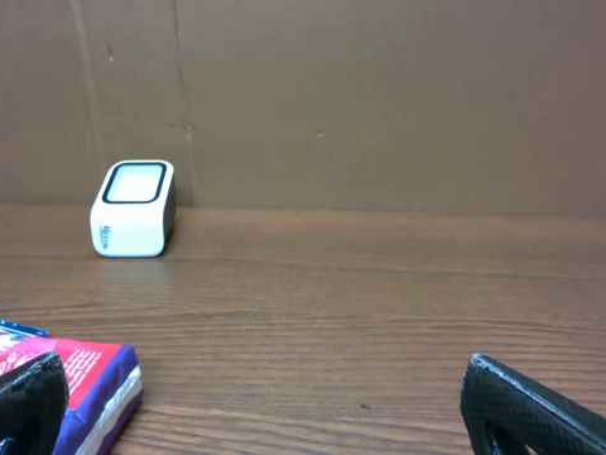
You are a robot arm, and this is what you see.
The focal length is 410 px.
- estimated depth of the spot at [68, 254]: 19.3 in.
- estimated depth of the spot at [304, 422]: 11.6 in.
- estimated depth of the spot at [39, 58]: 21.4 in.
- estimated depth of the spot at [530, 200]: 25.0 in.
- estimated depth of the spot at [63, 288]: 16.7 in.
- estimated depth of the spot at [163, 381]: 12.6 in.
